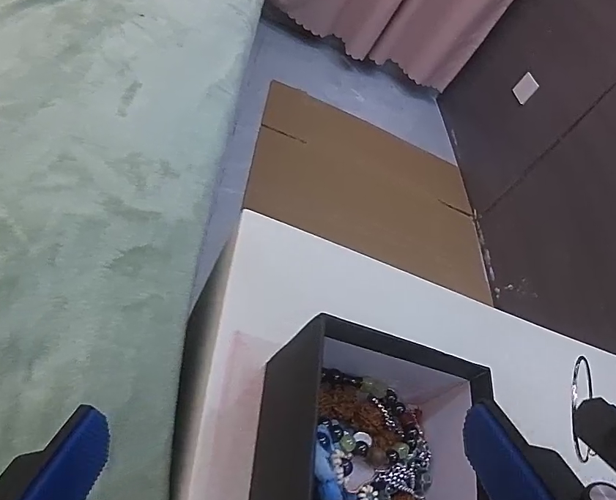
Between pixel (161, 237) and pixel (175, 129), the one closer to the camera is pixel (161, 237).
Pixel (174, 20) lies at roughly 40.7 centimeters from the camera.
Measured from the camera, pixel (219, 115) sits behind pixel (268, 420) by 15.7 centimeters.
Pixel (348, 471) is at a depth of 18.0 centimeters.
